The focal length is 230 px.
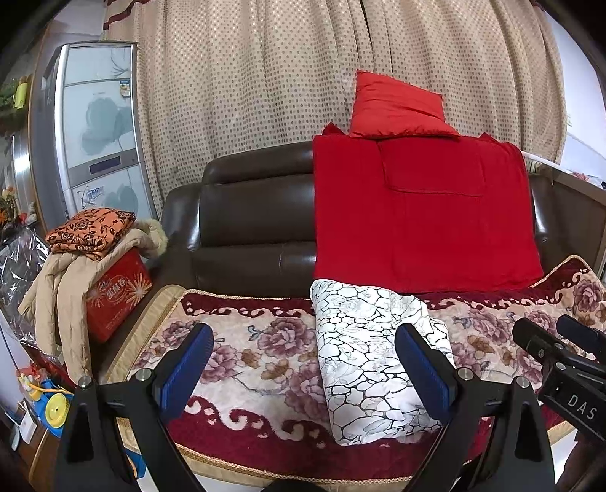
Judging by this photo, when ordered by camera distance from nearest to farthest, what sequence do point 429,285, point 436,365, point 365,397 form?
point 436,365, point 365,397, point 429,285

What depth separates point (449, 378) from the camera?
0.203 ft

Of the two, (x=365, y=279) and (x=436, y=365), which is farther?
(x=365, y=279)

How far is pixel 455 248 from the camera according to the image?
619 mm

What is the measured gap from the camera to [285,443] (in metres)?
0.282

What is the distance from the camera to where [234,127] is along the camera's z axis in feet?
2.959

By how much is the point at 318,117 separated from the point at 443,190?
56.9 centimetres

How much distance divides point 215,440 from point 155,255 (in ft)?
2.276

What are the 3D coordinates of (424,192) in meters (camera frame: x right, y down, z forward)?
(0.387, -0.177, 0.668)

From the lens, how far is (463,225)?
0.622 meters

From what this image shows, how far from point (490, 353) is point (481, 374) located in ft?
0.189

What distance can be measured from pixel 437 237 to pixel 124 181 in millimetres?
1302

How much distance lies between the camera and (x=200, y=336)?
0.100 m

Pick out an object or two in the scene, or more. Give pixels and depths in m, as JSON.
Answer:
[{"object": "red cushion", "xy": [394, 108], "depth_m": 0.719}, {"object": "red box", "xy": [116, 291], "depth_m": 0.505}]

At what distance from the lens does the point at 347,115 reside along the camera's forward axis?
2.767 feet

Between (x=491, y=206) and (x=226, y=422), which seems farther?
(x=491, y=206)

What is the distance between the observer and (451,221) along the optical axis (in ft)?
2.080

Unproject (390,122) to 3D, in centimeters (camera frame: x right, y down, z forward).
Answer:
(30.2, -43.7, 69.7)
